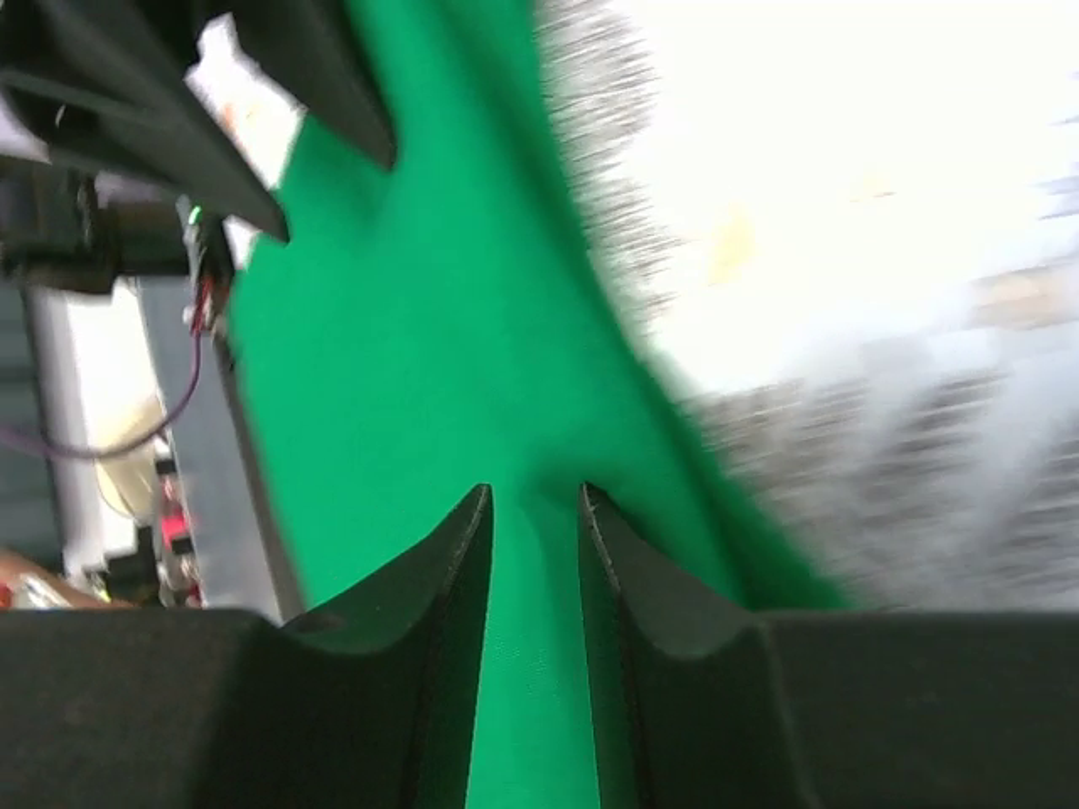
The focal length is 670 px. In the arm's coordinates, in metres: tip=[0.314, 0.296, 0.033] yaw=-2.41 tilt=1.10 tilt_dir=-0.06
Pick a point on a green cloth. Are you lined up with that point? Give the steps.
Green cloth: at (432, 346)
Going straight down, the gripper lands at: (607, 480)
Offset right in the picture ≈ -0.062 m
Offset up in the picture ≈ 0.029 m
Picture right, in the arm's axes = (cos(yaw), sin(yaw)) = (cos(-2.41), sin(-2.41)) = (-0.744, -0.668)
Picture up, in the arm's axes = (-sin(yaw), cos(yaw)) = (0.668, -0.744)
Move = offset right · picture right + offset up · picture up = -0.062 · (-0.744, -0.668) + 0.029 · (0.668, -0.744) = (0.066, 0.020) m
Target = tip + move = (0.314, 0.296) + (0.066, 0.020) = (0.380, 0.316) m
Distance to move = √(0.066² + 0.020²) = 0.069 m
Lined up (within 0.02 m)? 0.069 ≥ 0.02, so no
